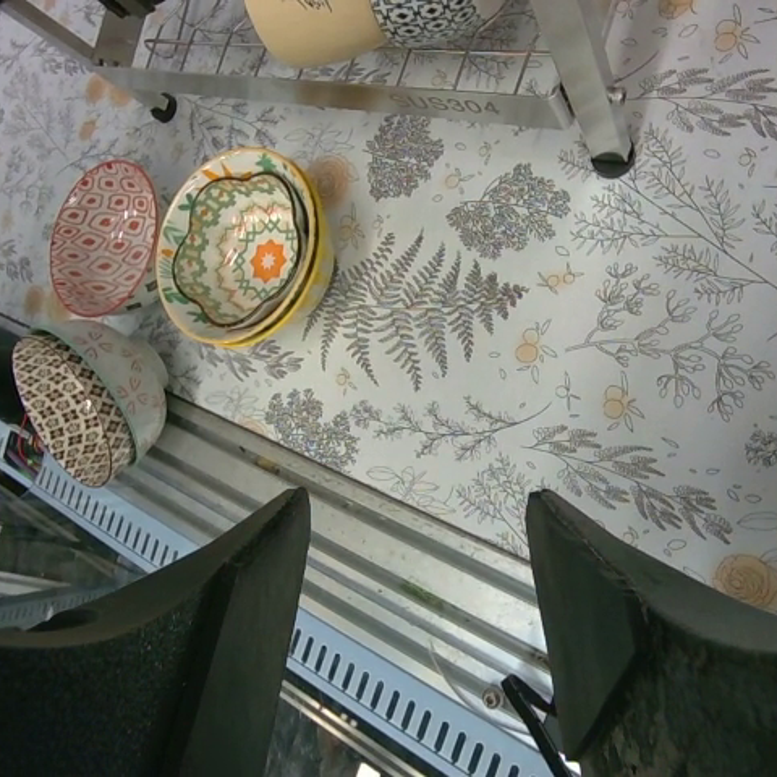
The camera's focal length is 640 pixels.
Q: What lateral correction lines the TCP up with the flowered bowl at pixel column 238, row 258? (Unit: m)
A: Left 0.121 meters
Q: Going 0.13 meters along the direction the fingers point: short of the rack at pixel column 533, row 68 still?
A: Yes
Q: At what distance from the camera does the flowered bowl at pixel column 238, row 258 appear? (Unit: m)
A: 0.426 meters
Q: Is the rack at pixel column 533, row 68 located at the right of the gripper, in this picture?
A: Yes
